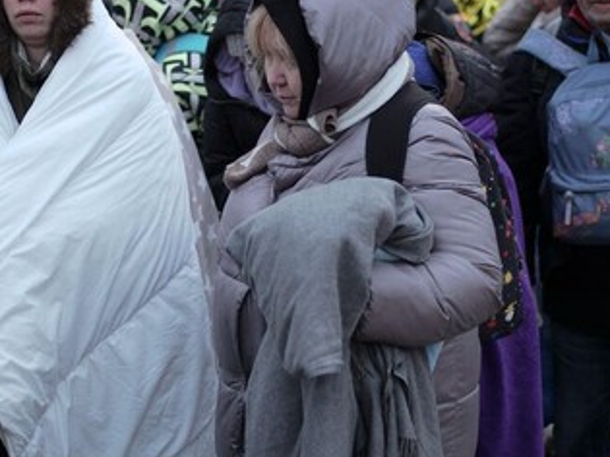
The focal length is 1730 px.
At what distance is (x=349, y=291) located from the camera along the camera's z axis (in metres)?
3.65

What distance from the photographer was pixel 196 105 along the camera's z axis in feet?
17.9

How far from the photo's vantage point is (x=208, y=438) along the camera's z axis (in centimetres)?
449

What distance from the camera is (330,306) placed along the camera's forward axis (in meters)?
3.59

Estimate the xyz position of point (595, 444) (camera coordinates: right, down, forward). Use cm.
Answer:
(87, 65, 535)

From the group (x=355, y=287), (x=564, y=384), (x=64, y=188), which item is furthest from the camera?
(x=564, y=384)

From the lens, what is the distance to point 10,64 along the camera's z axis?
180 inches

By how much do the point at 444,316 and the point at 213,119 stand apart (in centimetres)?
151

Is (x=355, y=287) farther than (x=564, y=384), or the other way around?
(x=564, y=384)

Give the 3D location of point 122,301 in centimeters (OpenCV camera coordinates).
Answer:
(-46, 18, 436)

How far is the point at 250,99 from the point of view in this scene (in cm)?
497

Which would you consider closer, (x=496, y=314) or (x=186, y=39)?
(x=496, y=314)

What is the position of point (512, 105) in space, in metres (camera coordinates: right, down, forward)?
(0.60, -0.36, 5.11)

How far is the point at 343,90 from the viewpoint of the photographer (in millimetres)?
3927

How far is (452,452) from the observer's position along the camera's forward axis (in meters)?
4.07

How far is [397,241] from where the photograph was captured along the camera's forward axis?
378 cm

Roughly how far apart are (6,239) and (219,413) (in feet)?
2.32

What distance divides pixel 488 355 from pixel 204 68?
4.09 ft

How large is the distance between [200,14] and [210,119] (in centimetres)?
57

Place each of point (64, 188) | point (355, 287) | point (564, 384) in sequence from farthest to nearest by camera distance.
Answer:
point (564, 384), point (64, 188), point (355, 287)

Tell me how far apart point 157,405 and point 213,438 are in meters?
0.17

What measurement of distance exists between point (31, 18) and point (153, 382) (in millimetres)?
1011
